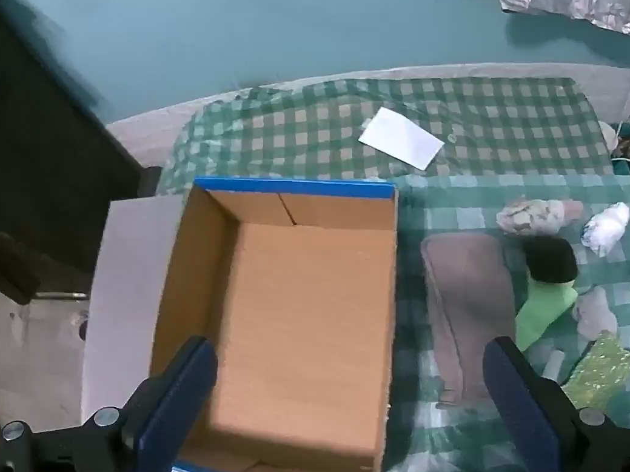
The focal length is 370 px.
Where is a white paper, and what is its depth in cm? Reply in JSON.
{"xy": [388, 133], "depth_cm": 91.0}
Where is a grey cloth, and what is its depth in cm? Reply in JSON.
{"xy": [466, 275], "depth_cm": 40.4}
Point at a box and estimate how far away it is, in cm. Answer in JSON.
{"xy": [281, 269], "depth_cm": 45.5}
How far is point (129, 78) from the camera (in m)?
0.838
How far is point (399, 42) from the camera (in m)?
0.856
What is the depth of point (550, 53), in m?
0.870
